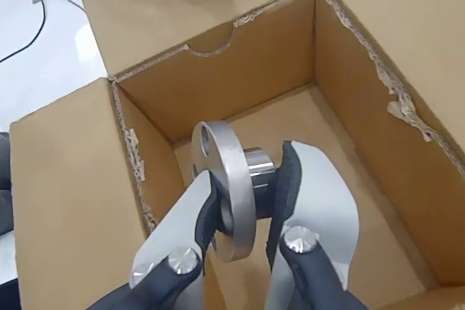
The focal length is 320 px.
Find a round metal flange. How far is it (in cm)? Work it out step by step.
Location: (217, 151)
Edge pixels: (208, 122), (244, 257)
Size in pixels = √((244 − 208)² + (257 − 122)²) = 140 px
Real size ≈ 5.4 cm
Distance = focal length × real size / size in pixels = 320 × 5.4 / 140 = 12.3 cm
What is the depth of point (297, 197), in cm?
9.8
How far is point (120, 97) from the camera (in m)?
0.317
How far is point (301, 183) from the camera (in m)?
0.100
